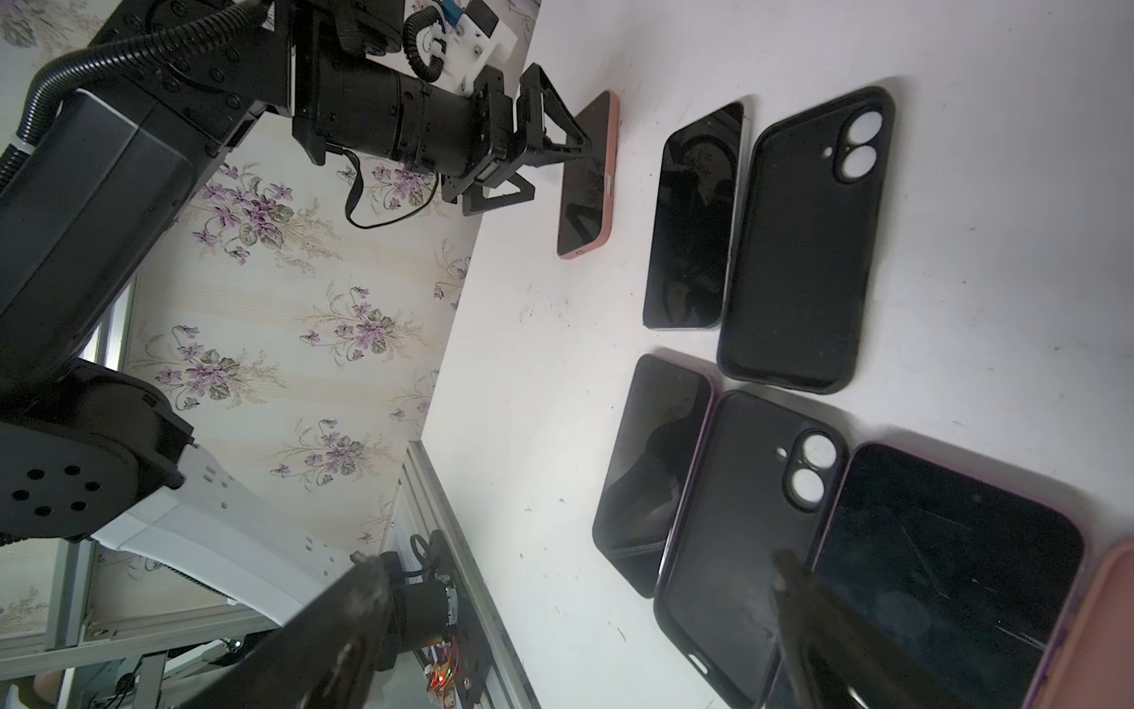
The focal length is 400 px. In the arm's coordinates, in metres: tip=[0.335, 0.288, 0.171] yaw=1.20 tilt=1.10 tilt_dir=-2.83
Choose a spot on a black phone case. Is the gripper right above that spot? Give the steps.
Black phone case: pixel (805, 244)
Where the gripper would land: (830, 533)
Error right in the picture ≈ 0.010 m (as if seen from straight overhead; perspective puts the point's pixel left of the landing spot)
Error up in the picture ≈ 0.142 m
Picture right, in the arm's axes = (cos(yaw), sin(yaw)) = (cos(1.20), sin(1.20)) = (0.362, 0.932)
Picture up, in the arm's axes = (-sin(yaw), cos(yaw)) = (-0.932, 0.362)
Move = error right × picture right + error up × picture up = 0.010 × (0.362, 0.932) + 0.142 × (-0.932, 0.362) = (-0.129, 0.061) m
New position = tip + move = (0.335, 0.288) + (-0.129, 0.061) = (0.206, 0.349) m
Length of the move = √((-0.129)² + 0.061²) = 0.143 m
Lined up (within 0.02 m)? 0.143 ≥ 0.02, so no
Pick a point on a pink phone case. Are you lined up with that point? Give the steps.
Pink phone case: pixel (612, 126)
Where the gripper would land: (830, 533)
Error right in the picture ≈ -0.132 m
Error up in the picture ≈ 0.326 m
Picture right, in the arm's axes = (cos(yaw), sin(yaw)) = (cos(1.20), sin(1.20)) = (0.362, 0.932)
Picture up, in the arm's axes = (-sin(yaw), cos(yaw)) = (-0.932, 0.362)
Move = error right × picture right + error up × picture up = -0.132 × (0.362, 0.932) + 0.326 × (-0.932, 0.362) = (-0.352, -0.005) m
New position = tip + move = (0.335, 0.288) + (-0.352, -0.005) = (-0.017, 0.283) m
Length of the move = √((-0.352)² + (-0.005)²) = 0.352 m
Lined up (within 0.02 m)? 0.352 ≥ 0.02, so no
